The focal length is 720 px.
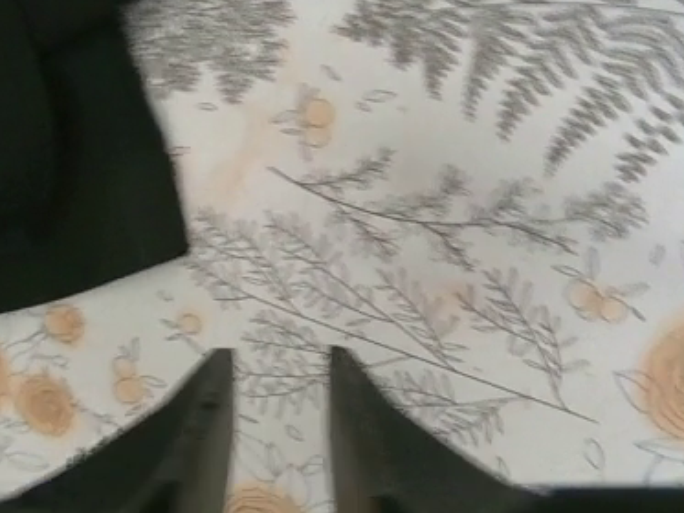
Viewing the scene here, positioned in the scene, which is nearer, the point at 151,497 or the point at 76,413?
the point at 151,497

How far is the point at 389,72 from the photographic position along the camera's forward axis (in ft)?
0.784

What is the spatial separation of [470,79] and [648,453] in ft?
0.440

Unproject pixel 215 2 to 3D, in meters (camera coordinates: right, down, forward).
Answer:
(-0.044, -0.088, 0.249)

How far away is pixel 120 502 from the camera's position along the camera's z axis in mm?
69

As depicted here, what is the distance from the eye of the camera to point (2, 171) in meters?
0.252

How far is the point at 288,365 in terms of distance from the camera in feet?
0.874

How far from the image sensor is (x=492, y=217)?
0.239 m

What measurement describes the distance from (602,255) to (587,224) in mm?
11

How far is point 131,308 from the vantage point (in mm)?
279

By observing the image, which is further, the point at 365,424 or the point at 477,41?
the point at 477,41

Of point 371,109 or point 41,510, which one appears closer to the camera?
point 41,510

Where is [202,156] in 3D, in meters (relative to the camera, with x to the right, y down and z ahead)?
(-0.051, -0.036, 0.260)

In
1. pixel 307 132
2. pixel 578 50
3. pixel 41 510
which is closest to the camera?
pixel 41 510

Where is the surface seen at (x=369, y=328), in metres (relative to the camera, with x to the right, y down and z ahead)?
(0.009, 0.026, 0.256)

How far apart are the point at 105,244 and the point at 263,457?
10.2cm

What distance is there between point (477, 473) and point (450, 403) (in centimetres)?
17.4

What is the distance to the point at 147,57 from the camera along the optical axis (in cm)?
25.9

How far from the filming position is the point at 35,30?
0.247m

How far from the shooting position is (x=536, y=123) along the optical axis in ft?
0.756

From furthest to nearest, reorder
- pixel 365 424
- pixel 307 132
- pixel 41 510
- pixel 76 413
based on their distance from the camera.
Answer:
pixel 76 413
pixel 307 132
pixel 365 424
pixel 41 510

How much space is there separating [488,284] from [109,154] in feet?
0.470

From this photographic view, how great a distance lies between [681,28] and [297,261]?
0.456 feet
